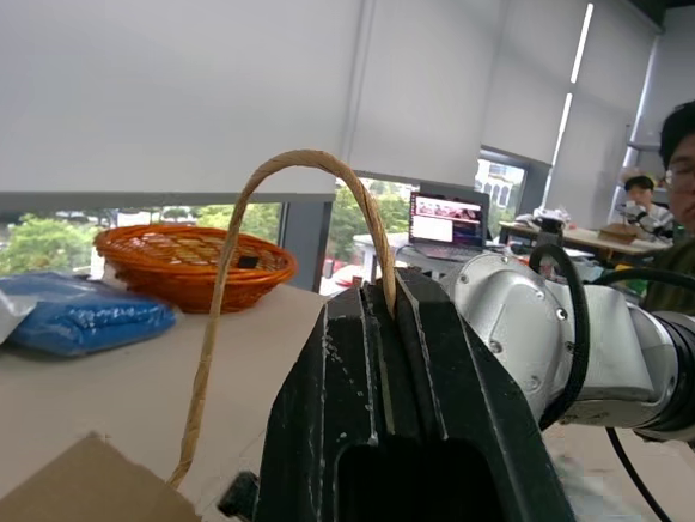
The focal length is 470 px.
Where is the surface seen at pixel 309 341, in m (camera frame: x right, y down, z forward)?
(-0.006, 0.012, 0.072)

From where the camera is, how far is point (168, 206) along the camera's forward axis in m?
1.01

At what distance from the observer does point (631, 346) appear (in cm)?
21.2

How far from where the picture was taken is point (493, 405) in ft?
0.20

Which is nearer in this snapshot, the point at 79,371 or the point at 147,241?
the point at 79,371

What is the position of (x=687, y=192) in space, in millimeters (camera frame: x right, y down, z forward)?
(610, -124, 861)

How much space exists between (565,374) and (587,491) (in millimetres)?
241

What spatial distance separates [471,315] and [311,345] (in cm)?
12.5

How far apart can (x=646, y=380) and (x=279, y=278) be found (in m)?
0.46

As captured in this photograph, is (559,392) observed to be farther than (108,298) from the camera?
No

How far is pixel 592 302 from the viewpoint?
0.22 meters

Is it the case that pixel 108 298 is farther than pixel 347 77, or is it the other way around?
pixel 347 77

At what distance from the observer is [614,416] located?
0.22 m

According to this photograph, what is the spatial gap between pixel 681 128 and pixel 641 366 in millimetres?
860

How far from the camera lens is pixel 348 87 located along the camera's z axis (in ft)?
4.72

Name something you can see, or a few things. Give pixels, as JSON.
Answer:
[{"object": "paper bag", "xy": [78, 505]}, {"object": "orange wicker basket", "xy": [197, 260]}, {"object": "beige cord handle", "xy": [236, 220]}]

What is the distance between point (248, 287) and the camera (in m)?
0.59

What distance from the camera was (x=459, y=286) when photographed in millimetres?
196
